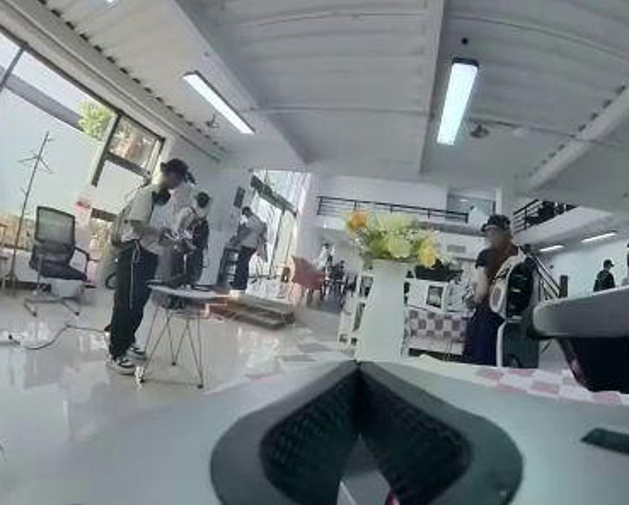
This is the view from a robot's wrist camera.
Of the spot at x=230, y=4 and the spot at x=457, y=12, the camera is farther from the spot at x=230, y=4.
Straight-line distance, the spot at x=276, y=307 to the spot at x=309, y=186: 242 centimeters.
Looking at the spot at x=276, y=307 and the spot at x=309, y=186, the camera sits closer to the spot at x=276, y=307.
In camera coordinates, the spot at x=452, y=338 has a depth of 191 centimeters.
